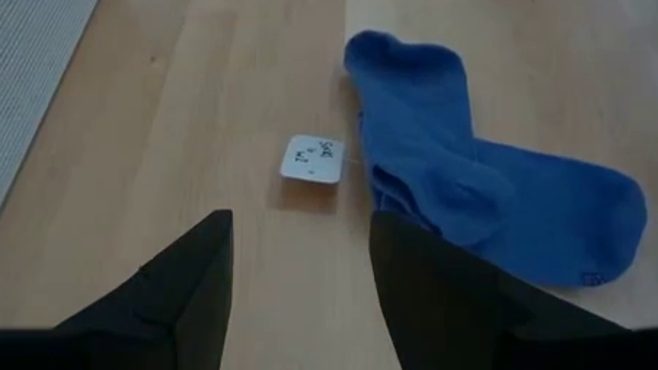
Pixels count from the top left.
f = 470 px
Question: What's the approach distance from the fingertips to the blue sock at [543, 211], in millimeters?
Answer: 143

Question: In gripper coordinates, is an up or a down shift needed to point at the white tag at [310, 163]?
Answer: down

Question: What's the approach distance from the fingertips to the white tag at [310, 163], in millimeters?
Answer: 175

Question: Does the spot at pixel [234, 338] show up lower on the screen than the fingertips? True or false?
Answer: True.

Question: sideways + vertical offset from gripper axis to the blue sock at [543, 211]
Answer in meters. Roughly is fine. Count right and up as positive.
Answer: +0.15, -0.07

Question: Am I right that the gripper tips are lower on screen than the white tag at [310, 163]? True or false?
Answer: True.

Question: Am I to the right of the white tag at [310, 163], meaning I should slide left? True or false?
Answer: False.

